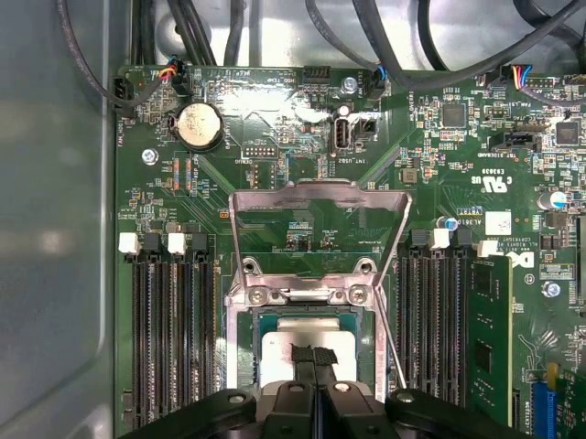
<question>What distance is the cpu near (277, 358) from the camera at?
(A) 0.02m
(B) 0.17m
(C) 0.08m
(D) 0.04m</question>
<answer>B</answer>
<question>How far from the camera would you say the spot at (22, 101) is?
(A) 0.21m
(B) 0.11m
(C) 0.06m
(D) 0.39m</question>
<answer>B</answer>
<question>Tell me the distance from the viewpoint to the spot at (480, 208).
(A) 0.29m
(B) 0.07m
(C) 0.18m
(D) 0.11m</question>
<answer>C</answer>
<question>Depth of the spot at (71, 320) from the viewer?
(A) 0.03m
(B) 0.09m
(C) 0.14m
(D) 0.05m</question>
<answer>C</answer>
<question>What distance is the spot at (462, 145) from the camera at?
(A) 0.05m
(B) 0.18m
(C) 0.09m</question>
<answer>B</answer>
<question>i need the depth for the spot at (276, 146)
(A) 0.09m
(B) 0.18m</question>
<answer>B</answer>
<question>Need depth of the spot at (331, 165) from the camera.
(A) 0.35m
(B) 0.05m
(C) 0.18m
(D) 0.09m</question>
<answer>C</answer>
